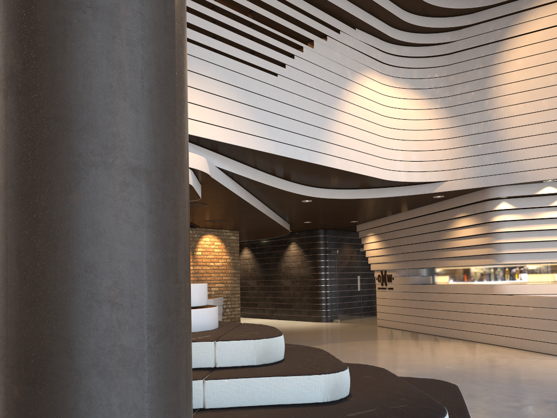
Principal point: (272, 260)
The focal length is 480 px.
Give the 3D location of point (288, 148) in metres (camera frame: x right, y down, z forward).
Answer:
(0.20, -1.49, 6.36)

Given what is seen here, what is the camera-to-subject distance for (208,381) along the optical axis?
2.67 meters

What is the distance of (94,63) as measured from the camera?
842mm

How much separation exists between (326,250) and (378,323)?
9.02 feet

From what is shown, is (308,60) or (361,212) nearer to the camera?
(308,60)

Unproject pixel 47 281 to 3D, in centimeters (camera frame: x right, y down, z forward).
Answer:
(-39, 4, 82)

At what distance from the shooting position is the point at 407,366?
22.2 ft

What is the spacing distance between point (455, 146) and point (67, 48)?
323 inches

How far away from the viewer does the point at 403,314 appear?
1128cm

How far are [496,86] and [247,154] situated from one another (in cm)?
450

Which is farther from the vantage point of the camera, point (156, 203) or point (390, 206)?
point (390, 206)

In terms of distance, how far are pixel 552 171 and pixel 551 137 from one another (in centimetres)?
52

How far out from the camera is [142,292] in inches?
34.1

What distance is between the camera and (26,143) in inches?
33.0

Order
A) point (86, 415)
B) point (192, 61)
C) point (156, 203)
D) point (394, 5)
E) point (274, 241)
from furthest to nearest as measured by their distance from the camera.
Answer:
point (274, 241)
point (394, 5)
point (192, 61)
point (156, 203)
point (86, 415)

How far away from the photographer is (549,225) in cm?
789

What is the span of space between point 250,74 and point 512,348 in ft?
20.5

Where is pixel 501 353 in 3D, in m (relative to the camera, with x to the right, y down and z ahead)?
(3.67, 1.49, 7.70)

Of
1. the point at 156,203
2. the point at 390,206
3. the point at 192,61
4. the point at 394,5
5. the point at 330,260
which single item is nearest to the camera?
the point at 156,203

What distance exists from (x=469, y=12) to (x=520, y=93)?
5.32ft

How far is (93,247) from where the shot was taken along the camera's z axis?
0.83 m

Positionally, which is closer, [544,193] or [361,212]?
[544,193]

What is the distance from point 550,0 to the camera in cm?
732
